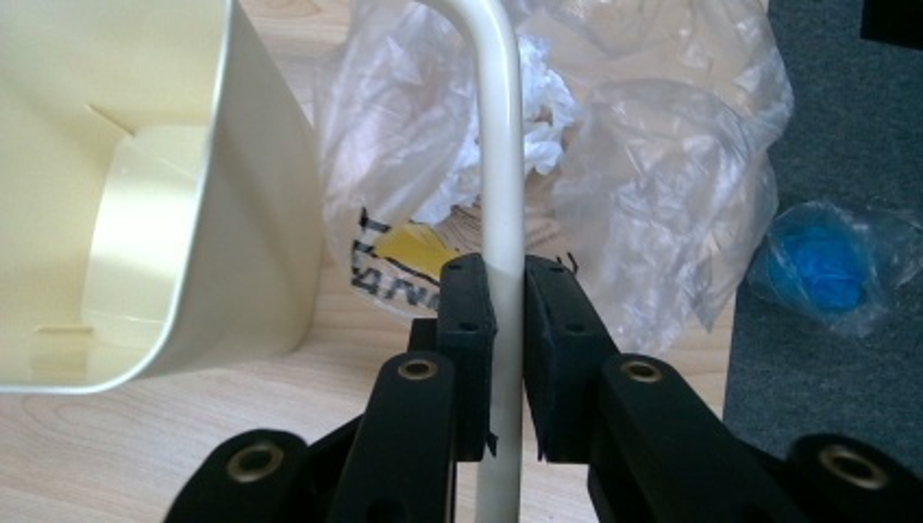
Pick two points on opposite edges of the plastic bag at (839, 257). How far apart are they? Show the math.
Physical span ≈ 17.0 cm
Opposite edges: (812, 316), (861, 211)
Apparent span = √((861 - 812)² + (316 - 211)²) = 116 px
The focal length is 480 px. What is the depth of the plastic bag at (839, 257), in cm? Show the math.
Distance from the camera = focal length · physical span / apparent span = 480 · 17.0 / 116 = 70.3 cm
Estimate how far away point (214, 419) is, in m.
0.277
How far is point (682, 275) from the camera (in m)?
0.181
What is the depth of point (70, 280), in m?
0.277
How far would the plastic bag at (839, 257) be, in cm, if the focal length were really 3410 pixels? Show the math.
Distance from the camera = focal length · physical span / apparent span = 3410 · 17.0 / 116 = 499.7 cm
